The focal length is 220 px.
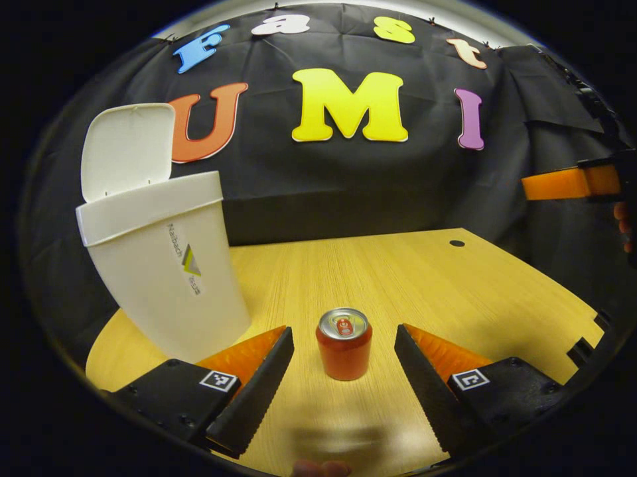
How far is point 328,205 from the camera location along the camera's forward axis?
0.62 metres

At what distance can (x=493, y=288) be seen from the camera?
34.1 centimetres

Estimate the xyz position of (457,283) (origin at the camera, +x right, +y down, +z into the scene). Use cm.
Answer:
(30.1, 11.2, 38.2)

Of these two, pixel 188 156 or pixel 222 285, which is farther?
pixel 188 156

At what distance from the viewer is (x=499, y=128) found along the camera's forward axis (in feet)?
1.63

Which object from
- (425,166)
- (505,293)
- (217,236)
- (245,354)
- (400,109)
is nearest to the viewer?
(245,354)

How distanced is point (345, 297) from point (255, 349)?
311 millimetres

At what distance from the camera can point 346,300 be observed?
389 mm

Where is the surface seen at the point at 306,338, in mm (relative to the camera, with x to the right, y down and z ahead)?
(-24, 181, 304)

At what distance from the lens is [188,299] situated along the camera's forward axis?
22.2 centimetres

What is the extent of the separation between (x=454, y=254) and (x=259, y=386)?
0.60 m

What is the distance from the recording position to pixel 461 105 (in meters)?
0.47

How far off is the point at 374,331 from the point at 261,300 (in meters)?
0.23

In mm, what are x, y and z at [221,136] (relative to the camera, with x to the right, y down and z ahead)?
(-300, -343, 519)

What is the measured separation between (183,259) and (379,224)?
572 millimetres

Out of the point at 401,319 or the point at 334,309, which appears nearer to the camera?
the point at 334,309

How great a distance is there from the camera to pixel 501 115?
1.527 ft

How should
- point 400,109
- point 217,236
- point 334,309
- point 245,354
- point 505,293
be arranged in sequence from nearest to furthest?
point 245,354
point 334,309
point 217,236
point 505,293
point 400,109

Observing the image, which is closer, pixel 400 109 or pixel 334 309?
pixel 334 309

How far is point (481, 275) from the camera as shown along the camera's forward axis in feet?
1.30

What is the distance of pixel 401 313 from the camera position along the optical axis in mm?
331

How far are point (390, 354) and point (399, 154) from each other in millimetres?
585

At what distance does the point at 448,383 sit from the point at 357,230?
616 millimetres
